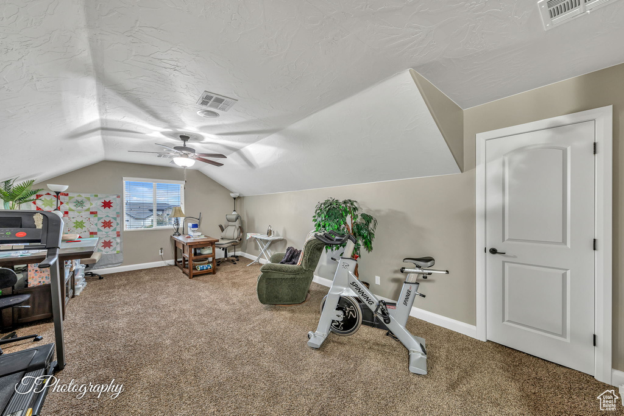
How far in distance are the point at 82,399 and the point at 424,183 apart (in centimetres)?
355

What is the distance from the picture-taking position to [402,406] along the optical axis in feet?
5.16

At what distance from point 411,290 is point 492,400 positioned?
84 centimetres

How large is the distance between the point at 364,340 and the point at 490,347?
1185 mm

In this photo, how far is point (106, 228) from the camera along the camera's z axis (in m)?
4.86

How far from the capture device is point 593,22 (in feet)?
4.43

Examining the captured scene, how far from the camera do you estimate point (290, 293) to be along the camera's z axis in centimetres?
316

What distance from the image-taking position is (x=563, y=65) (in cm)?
174

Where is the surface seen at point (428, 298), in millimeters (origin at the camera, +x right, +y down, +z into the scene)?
(1362, 1065, 2750)

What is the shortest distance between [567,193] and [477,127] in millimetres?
939

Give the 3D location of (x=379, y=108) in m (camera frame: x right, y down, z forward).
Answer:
(0.65, -0.96, 2.24)

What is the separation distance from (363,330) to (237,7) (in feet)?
9.66

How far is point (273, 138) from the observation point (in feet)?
11.1

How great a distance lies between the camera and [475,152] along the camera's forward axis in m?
2.40

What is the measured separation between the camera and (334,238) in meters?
2.18

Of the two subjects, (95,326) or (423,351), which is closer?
(423,351)

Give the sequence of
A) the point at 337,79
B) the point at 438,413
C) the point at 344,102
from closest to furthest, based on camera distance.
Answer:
1. the point at 438,413
2. the point at 337,79
3. the point at 344,102

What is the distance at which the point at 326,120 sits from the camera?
8.59 feet

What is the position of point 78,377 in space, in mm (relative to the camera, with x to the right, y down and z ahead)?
(-1817, 1320, 1827)

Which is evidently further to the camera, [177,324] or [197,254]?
[197,254]

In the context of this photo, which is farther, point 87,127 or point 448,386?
point 87,127

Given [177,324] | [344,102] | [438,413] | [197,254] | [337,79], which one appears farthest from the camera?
[197,254]

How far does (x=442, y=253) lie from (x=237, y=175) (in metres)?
4.31
